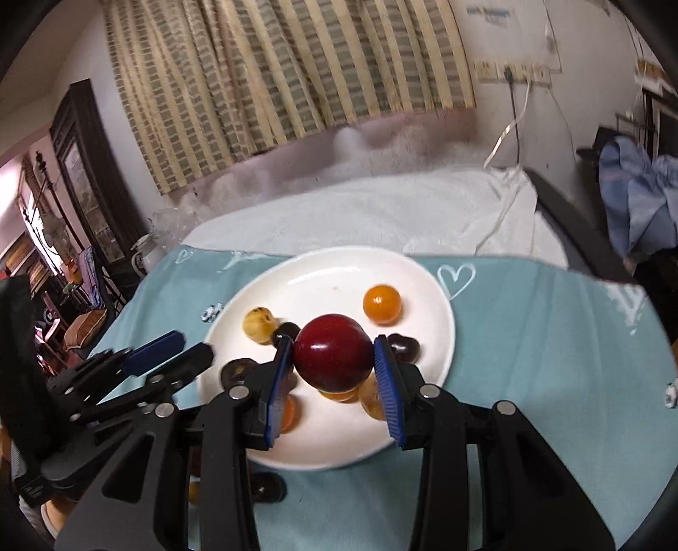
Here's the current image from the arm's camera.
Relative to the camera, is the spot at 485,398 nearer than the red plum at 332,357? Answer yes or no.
no
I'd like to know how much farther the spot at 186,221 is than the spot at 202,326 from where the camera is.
roughly 74.4 centimetres
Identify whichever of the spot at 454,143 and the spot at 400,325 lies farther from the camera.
the spot at 454,143
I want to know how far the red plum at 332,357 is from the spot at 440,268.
roughly 20.5 centimetres
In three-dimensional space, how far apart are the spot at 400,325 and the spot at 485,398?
roughly 11.1 centimetres
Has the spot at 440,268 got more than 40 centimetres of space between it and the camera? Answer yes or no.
no
